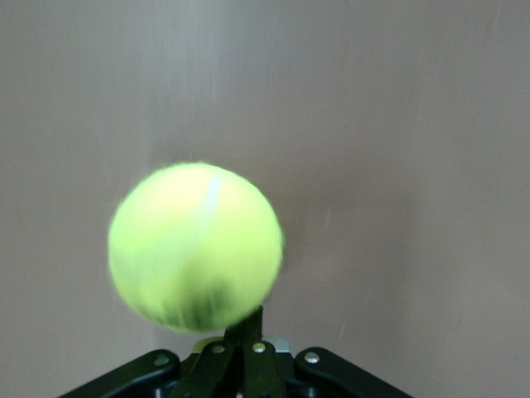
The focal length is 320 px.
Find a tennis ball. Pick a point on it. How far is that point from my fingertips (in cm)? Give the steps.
Where the fingertips would meet: at (247, 324), depth ~ 16.4 cm
Tennis ball: at (195, 238), depth ~ 13.5 cm
Ahead = object depth - fingertip depth = 13.5 - 16.4 = -2.9 cm
Right of the fingertips ~ -2.0 cm
Down from the fingertips ~ -4.7 cm
Straight-line distance = sqrt(ahead**2 + right**2 + down**2) = sqrt((-2.9)**2 + (-2.0)**2 + (-4.7)**2) = 5.9 cm
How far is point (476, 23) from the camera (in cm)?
15.8
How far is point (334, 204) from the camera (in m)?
0.168
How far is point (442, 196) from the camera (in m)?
0.171
